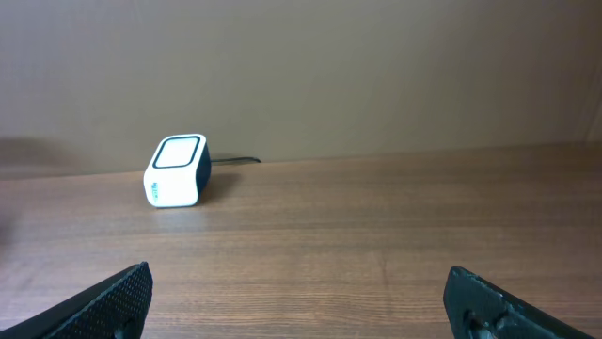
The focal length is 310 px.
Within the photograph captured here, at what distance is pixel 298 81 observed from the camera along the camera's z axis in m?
0.56

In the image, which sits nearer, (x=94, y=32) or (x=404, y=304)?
(x=404, y=304)

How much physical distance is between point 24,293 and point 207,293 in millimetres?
228

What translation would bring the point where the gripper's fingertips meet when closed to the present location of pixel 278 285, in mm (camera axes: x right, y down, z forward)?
(-21, 95, 242)

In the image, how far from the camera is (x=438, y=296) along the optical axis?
1.000 ft

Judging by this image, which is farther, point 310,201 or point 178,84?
point 178,84

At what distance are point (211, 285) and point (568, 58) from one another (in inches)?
26.32

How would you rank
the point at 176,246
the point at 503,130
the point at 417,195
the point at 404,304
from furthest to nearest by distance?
1. the point at 503,130
2. the point at 417,195
3. the point at 176,246
4. the point at 404,304

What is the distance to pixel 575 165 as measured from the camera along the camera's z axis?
51.2 cm

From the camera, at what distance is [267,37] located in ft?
1.75

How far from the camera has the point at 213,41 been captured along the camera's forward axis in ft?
1.78

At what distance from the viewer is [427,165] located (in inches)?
22.12

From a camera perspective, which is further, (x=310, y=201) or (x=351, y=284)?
(x=310, y=201)

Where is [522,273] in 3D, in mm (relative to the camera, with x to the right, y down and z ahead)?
(237, 111, 320)

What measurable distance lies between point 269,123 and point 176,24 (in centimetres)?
23.9

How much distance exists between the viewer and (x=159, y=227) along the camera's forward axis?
462 mm

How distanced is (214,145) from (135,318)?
1.879 feet

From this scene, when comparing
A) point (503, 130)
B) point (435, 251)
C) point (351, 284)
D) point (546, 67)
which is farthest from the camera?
point (503, 130)

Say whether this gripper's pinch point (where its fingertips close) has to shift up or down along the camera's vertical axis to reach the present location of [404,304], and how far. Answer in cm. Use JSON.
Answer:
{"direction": "down", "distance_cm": 9.9}

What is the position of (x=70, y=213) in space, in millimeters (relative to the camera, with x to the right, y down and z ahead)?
(-399, 79, 529)

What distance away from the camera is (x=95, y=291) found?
0.07 m

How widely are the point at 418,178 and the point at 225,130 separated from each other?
0.38 meters

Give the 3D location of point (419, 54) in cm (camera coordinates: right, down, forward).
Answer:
(21.0, -19.9, 52.9)

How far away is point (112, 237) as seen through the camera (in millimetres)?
448

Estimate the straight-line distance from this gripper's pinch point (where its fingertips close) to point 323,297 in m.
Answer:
0.24

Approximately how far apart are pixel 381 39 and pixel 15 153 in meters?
0.81

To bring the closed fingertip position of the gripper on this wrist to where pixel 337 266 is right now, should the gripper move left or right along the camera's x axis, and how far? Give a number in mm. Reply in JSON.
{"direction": "right", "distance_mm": 46}
